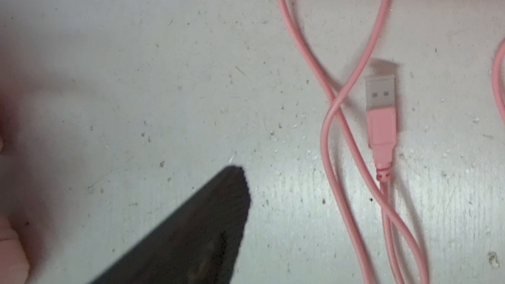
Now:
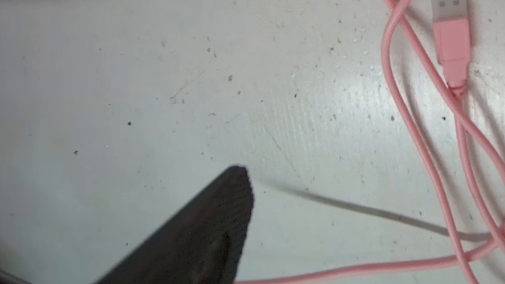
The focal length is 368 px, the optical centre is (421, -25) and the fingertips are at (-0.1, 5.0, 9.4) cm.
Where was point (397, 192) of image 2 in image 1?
[322, 279]
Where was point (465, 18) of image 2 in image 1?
[393, 107]
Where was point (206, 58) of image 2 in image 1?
[138, 143]
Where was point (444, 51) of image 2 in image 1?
[374, 136]
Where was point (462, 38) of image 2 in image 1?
[390, 124]
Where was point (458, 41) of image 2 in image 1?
[387, 127]
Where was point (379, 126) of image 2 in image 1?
[310, 210]
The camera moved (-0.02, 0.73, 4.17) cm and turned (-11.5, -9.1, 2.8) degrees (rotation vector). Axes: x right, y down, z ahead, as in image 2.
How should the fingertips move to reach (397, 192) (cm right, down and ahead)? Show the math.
Same point in image 1: (322, 279)
Lens distortion: small, but non-square pixels can throw off triangulation
Estimated depth ≈ 19.1 cm
Right of the camera ≈ -1.3 cm
Down from the camera ≈ 10.6 cm
From the fingertips = (right, down, depth) − fingertips = (-1.3, 10.6, 19.1) − (-0.1, 5.0, 9.4) = (-1.2, 5.6, 9.7) cm
Between the fingers? no
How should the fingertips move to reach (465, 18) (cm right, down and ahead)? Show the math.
Same point in image 1: (393, 107)
Lens distortion: small, but non-square pixels can throw off triangulation
Estimated depth ≈ 15.4 cm
Right of the camera = (x − centre x) × depth ÷ focal length = (465 − 421) × 15.4 ÷ 368 = 1.8 cm
Down from the camera = (y − centre y) × depth ÷ focal length = (18 − (-25)) × 15.4 ÷ 368 = 1.8 cm
From the fingertips = (right, down, depth) − fingertips = (1.8, 1.8, 15.4) − (-0.1, 5.0, 9.4) = (1.9, -3.2, 6.0) cm
Between the fingers? no
